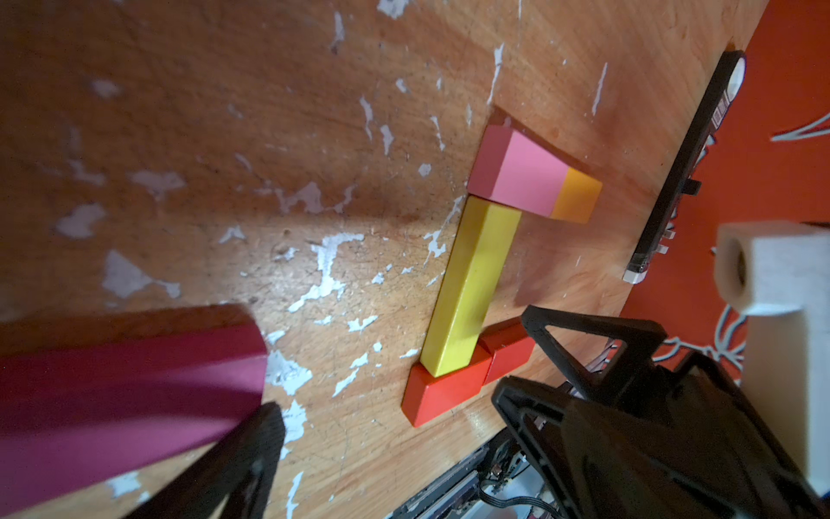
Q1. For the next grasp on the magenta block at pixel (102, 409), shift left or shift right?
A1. left

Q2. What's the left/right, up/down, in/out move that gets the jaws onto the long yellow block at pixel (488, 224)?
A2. right 32 millimetres, up 38 millimetres and forward 62 millimetres

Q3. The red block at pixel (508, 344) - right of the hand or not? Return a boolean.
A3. true

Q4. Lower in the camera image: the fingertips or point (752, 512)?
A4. point (752, 512)

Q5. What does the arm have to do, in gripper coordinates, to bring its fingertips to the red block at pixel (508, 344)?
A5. right 62 millimetres, down 58 millimetres and forward 91 millimetres

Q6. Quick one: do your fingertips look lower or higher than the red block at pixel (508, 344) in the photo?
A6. lower

